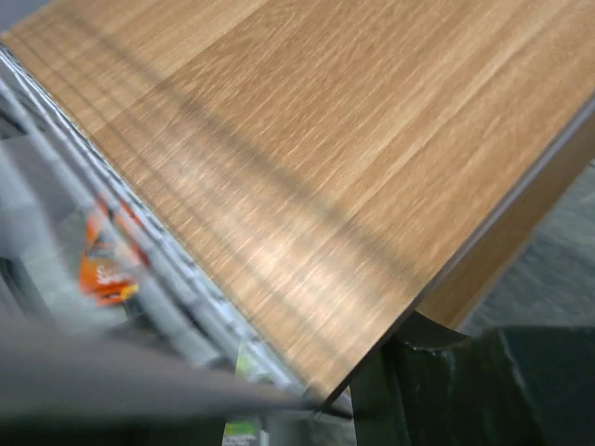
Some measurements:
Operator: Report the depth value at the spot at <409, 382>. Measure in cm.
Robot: Approximately 5.3 cm
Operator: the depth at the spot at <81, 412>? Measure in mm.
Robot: Approximately 49 mm
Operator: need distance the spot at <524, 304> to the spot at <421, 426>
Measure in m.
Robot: Approximately 0.471 m
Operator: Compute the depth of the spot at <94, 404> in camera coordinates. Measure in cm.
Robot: Approximately 5.1 cm
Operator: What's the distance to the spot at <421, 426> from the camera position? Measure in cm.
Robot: Approximately 5.4 cm
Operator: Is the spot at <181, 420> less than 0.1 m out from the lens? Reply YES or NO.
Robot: YES
